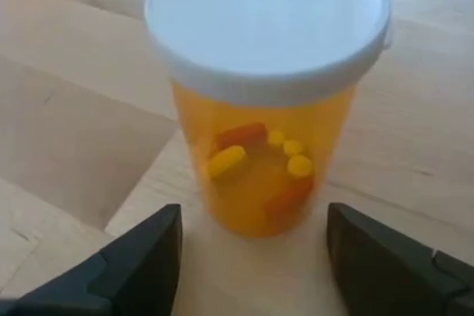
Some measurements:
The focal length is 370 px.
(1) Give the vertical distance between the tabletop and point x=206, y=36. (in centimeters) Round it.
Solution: 7 cm
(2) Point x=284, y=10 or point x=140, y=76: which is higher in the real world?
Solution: point x=284, y=10
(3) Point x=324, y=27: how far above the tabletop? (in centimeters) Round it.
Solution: 7 cm
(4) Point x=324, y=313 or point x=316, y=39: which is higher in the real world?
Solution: point x=316, y=39
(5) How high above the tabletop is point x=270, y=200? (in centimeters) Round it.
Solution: 2 cm
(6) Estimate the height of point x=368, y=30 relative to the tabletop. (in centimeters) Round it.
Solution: 7 cm
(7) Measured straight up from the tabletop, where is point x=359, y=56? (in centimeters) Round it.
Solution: 6 cm
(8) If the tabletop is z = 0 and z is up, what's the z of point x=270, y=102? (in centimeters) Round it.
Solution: 6 cm
